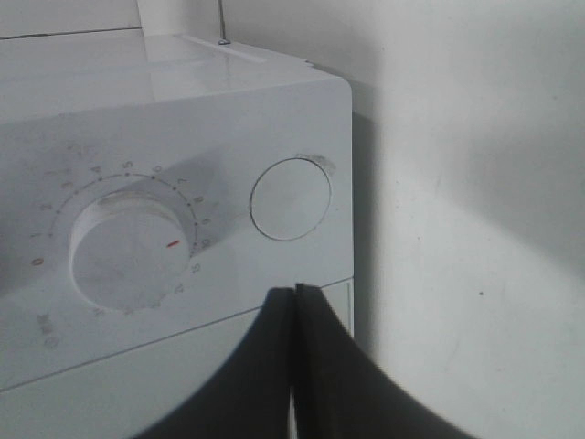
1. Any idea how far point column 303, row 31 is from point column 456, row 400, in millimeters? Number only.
196
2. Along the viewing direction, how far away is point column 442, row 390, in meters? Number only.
0.195
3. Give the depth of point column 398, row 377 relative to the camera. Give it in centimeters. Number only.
22.8
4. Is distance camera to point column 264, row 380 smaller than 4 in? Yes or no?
Yes.
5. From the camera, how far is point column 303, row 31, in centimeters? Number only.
25.3
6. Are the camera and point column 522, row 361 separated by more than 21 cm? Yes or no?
No.
